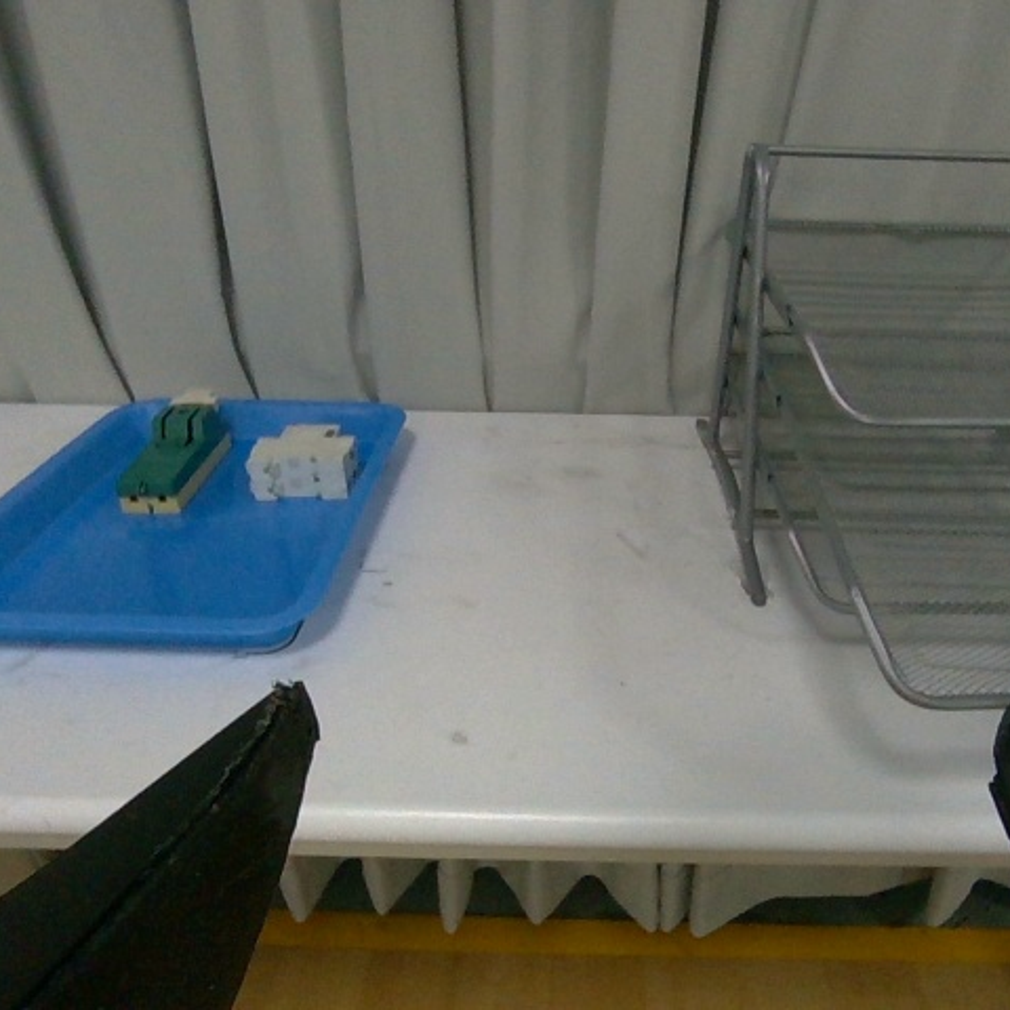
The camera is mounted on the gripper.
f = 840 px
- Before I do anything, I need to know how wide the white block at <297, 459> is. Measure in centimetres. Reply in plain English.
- Roughly 8.3 centimeters.
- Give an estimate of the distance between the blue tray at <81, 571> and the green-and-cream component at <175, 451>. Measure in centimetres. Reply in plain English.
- Close to 13.7 centimeters.
